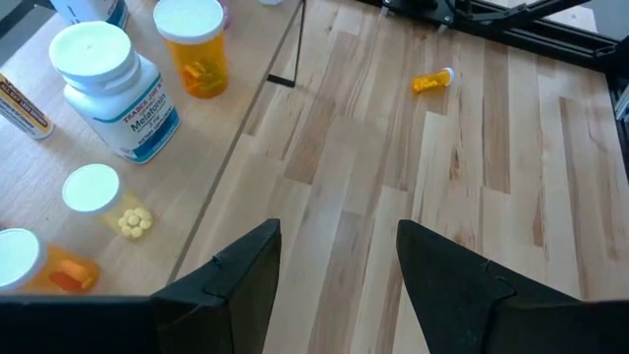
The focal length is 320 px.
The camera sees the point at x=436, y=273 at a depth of 0.08m.
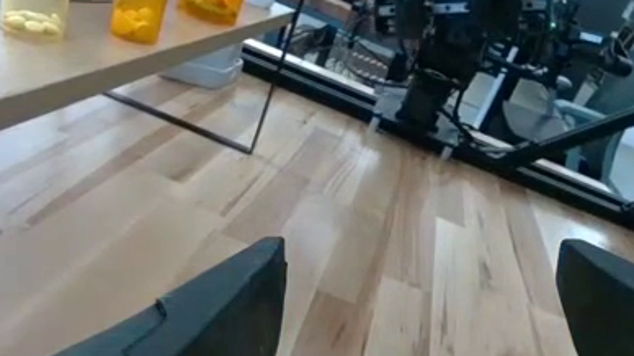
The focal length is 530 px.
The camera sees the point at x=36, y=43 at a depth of 0.22m.
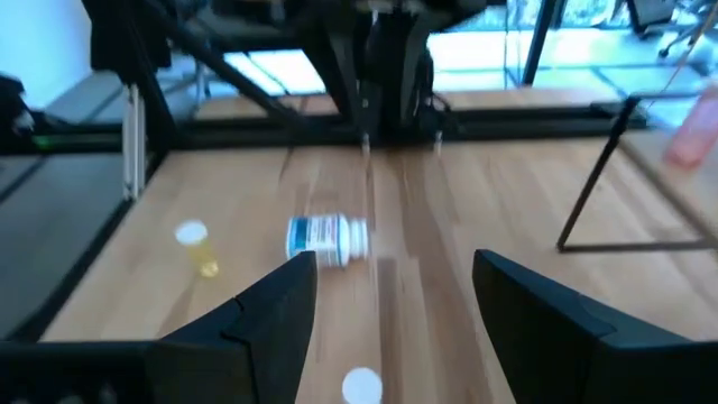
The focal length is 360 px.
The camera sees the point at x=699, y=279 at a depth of 0.37m.
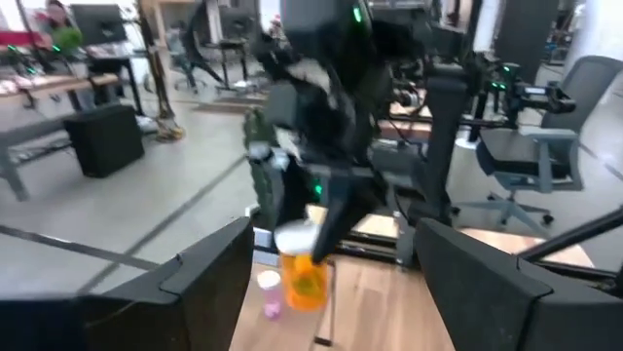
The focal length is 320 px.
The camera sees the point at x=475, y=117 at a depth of 1.71m.
